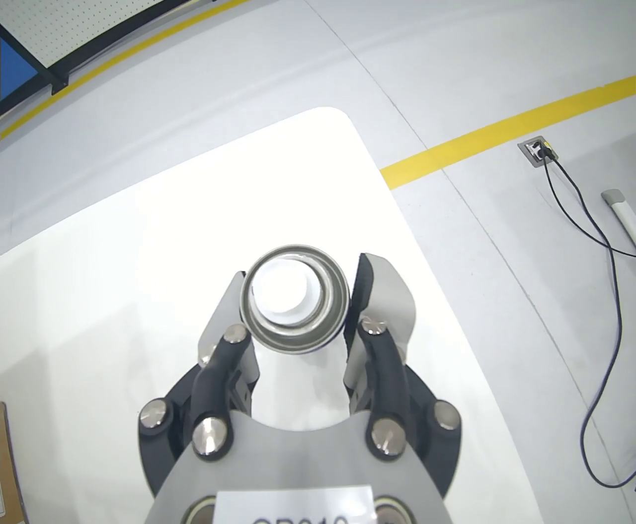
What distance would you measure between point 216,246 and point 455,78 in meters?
1.42

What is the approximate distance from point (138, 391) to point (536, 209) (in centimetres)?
121.7

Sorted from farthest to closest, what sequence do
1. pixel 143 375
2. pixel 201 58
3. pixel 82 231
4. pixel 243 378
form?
1. pixel 201 58
2. pixel 82 231
3. pixel 143 375
4. pixel 243 378

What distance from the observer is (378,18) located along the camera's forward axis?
1.23 metres

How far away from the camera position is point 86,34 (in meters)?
1.26

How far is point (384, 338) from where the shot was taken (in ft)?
0.27

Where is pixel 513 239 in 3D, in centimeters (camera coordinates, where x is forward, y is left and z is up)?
(82.6, -72.1, 6.3)

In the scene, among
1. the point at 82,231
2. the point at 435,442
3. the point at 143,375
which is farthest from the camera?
the point at 82,231

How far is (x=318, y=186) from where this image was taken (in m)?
0.20

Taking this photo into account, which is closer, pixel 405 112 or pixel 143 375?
pixel 143 375

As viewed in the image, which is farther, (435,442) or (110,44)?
(110,44)

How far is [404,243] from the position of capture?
183 mm

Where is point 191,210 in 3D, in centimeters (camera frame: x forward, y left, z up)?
(21.5, 11.1, 4.2)

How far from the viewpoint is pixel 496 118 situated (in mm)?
982

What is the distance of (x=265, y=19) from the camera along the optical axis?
4.354 feet

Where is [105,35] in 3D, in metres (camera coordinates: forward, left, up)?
(1.312, 1.296, 1.385)

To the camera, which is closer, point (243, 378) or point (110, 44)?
point (243, 378)

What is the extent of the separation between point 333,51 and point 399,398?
62.28 inches

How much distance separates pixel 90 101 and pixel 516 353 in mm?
2405

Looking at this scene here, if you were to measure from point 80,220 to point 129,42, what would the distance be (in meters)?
2.06

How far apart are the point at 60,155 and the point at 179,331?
176.5cm

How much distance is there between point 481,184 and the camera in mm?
900

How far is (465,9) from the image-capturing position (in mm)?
1196
